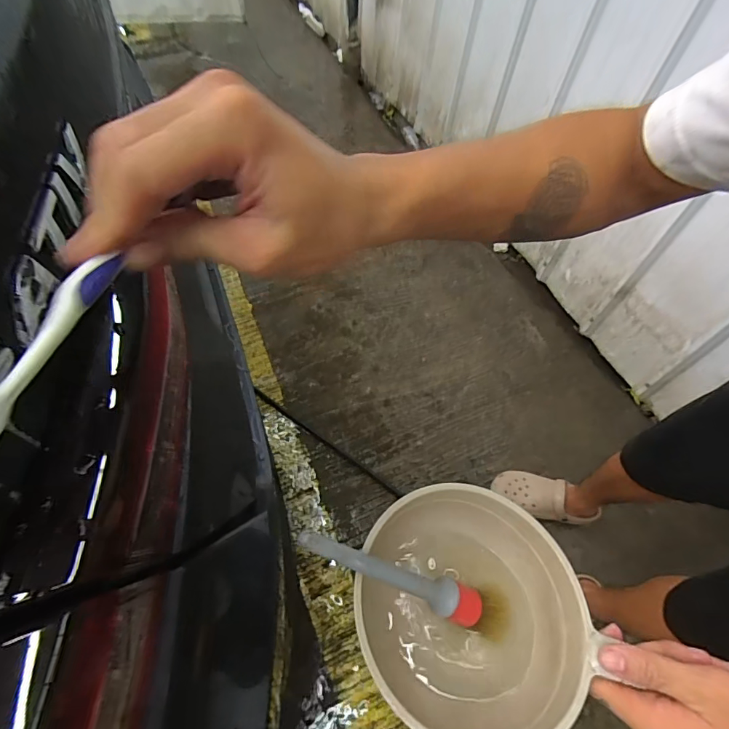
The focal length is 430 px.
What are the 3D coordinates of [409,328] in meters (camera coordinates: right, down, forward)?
(0.147, -0.117, 1.387)

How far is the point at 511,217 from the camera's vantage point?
27.6 cm

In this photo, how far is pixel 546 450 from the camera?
3.808 ft

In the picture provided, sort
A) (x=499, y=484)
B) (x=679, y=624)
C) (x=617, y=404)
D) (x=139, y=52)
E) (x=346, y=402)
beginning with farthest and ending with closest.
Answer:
(x=139, y=52), (x=617, y=404), (x=346, y=402), (x=499, y=484), (x=679, y=624)

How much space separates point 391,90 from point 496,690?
245.1 centimetres

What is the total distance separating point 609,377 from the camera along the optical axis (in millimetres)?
1387

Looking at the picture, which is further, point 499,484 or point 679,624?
point 499,484

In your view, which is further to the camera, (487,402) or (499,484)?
(487,402)

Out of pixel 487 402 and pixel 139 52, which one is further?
pixel 139 52

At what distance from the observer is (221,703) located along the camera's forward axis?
546 mm

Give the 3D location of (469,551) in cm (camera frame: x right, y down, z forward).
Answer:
(9.8, 17.5, 39.9)

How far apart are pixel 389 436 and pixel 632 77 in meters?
1.207

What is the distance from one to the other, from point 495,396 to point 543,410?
0.140 meters

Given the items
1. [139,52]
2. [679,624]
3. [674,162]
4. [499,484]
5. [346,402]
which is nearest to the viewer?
[674,162]

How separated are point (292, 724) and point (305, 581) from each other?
24.4cm

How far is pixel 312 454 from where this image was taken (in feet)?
3.675

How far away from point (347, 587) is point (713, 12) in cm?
153.8

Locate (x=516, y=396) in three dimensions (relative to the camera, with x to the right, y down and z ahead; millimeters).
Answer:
(449, 96, 1268)

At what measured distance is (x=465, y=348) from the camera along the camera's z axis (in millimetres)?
1353

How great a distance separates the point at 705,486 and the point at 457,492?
0.470m

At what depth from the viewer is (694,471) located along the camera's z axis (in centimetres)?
60.2

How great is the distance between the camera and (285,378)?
1257mm

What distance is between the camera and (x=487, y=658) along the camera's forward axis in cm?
34.7
